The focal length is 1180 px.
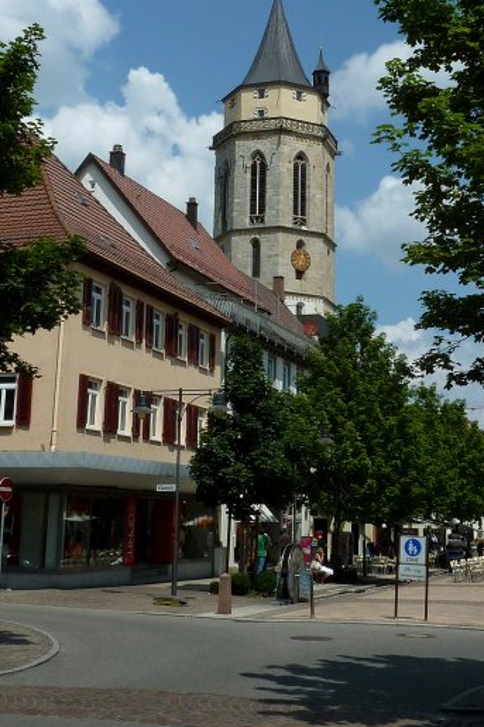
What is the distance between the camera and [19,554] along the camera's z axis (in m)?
35.1

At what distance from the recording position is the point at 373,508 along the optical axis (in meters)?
45.1

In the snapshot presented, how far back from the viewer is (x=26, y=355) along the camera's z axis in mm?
34302

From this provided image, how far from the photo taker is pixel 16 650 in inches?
723

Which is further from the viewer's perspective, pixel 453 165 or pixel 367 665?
pixel 367 665

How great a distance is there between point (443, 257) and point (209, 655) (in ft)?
31.6

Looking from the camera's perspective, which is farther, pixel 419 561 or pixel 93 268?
pixel 93 268

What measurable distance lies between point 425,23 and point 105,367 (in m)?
26.0

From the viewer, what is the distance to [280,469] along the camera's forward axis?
3847 centimetres

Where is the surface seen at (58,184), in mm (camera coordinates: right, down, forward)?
(-6496, -6337, 41279)

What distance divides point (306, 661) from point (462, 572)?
140 ft

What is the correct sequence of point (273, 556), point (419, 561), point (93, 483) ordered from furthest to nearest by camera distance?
1. point (273, 556)
2. point (93, 483)
3. point (419, 561)

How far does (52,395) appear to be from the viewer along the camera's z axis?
33916mm

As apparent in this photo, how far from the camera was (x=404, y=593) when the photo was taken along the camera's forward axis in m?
40.4

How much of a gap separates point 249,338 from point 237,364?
56.0 inches

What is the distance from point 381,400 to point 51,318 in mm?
29672

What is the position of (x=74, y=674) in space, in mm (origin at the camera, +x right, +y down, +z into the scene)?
(-2224, 4083, 16240)

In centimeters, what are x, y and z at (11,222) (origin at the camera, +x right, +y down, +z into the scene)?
(-695, -427, 3539)

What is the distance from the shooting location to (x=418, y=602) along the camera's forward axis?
116 feet

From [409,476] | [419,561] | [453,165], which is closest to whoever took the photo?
[453,165]

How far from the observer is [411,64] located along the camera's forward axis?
1232 cm

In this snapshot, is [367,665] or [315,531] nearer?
[367,665]

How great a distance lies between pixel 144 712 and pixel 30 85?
346 inches
